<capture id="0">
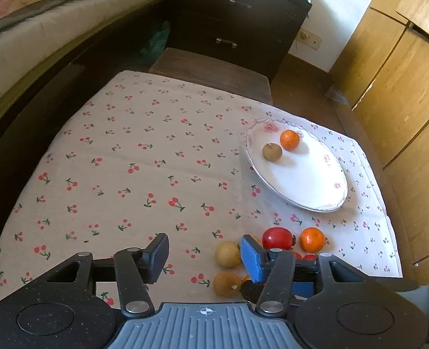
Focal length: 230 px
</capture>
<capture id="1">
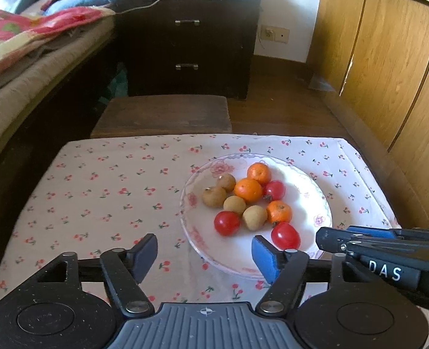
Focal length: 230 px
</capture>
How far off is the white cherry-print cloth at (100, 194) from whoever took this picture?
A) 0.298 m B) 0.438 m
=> A) 0.298 m
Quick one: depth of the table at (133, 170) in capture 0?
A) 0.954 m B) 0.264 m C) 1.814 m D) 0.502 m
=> B) 0.264 m
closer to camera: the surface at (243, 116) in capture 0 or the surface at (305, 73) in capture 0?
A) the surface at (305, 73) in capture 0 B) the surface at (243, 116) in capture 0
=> B) the surface at (243, 116) in capture 0
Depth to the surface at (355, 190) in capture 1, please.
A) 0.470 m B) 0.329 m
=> B) 0.329 m
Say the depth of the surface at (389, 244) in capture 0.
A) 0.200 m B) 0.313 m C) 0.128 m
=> B) 0.313 m
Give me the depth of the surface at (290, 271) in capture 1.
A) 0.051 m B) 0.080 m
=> B) 0.080 m
